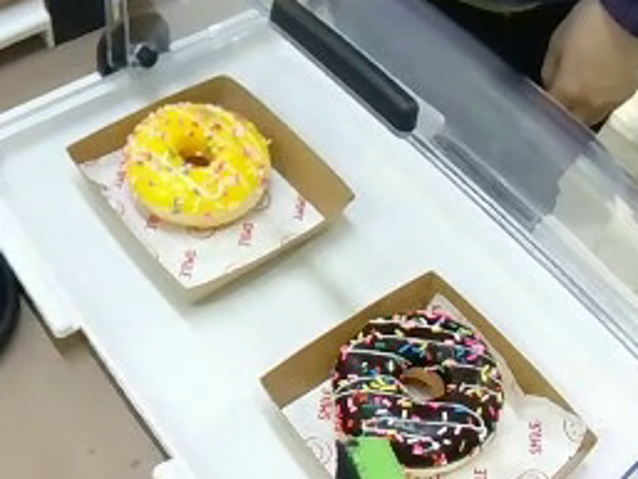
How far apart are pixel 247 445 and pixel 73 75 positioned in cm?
32.2

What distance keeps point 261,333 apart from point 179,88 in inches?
8.71

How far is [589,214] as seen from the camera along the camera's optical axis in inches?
19.95

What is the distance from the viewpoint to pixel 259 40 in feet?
2.191

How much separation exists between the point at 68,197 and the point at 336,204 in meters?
0.180

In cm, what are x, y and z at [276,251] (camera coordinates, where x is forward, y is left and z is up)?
(53.3, 2.4, -0.7)

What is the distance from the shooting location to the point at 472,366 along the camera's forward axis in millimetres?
484

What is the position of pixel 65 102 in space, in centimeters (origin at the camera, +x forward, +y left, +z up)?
(61.6, 17.7, 9.7)

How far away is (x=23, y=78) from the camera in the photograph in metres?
0.650

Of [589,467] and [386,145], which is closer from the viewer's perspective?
[589,467]

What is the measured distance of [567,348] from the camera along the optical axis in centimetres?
51.3

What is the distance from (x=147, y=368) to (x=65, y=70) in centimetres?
26.3

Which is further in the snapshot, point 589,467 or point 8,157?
point 8,157

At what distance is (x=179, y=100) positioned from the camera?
61.9cm

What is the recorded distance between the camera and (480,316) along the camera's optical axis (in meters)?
0.504

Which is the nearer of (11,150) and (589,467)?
(589,467)

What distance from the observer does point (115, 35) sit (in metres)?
0.614

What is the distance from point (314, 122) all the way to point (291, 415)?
215 mm

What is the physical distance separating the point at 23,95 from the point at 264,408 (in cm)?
31.2

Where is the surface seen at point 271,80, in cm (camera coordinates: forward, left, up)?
(64.1, 3.2, 11.3)

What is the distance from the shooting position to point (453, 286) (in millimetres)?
536
